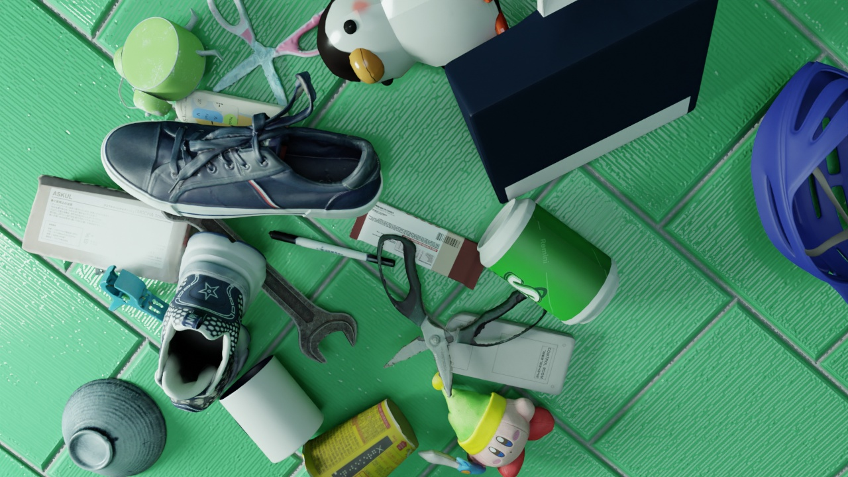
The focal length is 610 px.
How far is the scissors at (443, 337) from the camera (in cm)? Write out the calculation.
Edge pixels: (378, 240), (542, 319)
Real span parallel to the image plane ≈ 20.7 cm
Span in pixels = √((542 − 378)² + (319 − 240)²) = 182 px
Distance from the camera = focal length × real span ÷ span in pixels = 610 × 20.7 ÷ 182 = 69.4 cm
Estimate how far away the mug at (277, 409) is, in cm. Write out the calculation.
Edge pixels: (242, 375), (303, 445)
Real span parallel to the image plane ≈ 11.1 cm
Span in pixels = √((303 − 242)² + (445 − 375)²) = 93 px
Distance from the camera = focal length × real span ÷ span in pixels = 610 × 11.1 ÷ 93 = 72.8 cm
